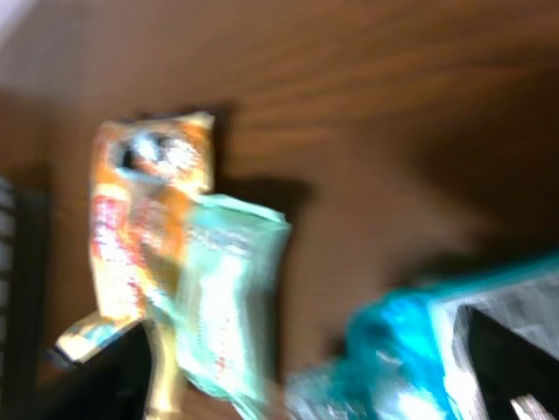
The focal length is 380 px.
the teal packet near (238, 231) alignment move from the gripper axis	left: 3.2 centimeters, then down: 2.1 centimeters
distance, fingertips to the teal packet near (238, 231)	10.7 centimeters
